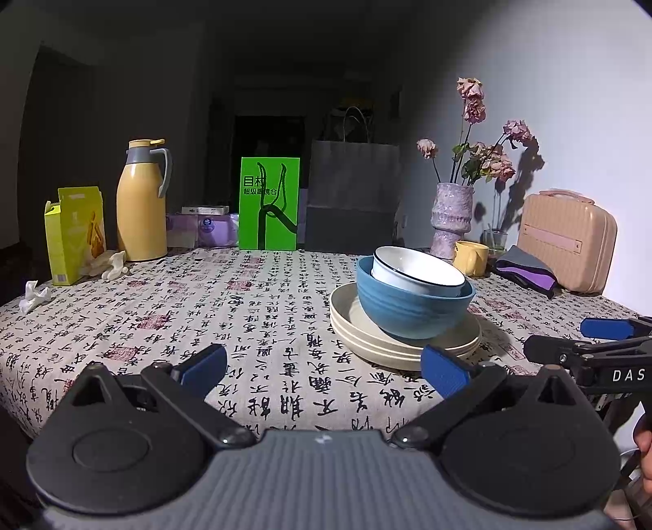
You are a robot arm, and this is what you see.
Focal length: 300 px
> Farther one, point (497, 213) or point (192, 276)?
point (497, 213)
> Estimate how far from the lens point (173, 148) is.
roughly 2.597m
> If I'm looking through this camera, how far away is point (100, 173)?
roughly 2.425m
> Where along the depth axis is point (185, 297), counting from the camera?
roughly 0.484m
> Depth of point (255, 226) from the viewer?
roughly 0.878m
